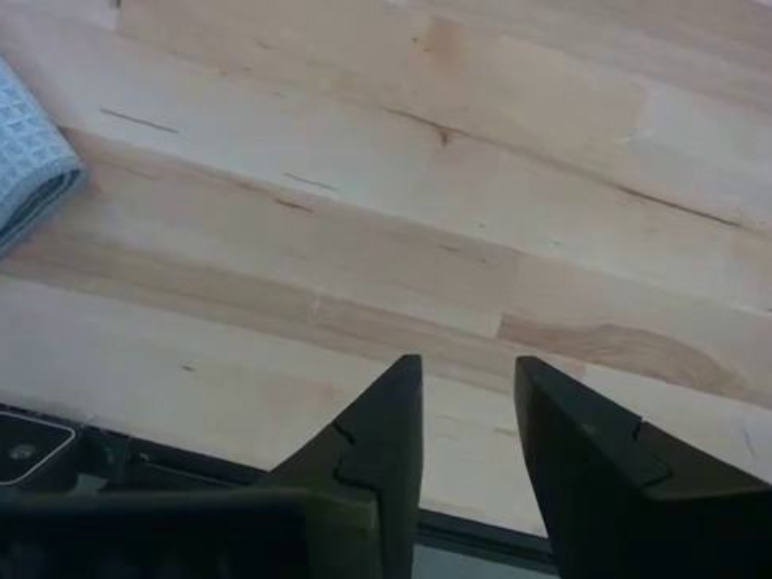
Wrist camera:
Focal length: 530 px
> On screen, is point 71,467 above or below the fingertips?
Point 71,467 appears below the fingertips in the image.
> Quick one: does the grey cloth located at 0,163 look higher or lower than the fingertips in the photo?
In the photo, the grey cloth located at 0,163 appears higher than the fingertips.
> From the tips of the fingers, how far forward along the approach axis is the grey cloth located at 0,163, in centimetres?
12.2cm or so.
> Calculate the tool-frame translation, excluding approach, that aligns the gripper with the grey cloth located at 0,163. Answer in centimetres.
It's 18.9cm to the left and 2.8cm up.
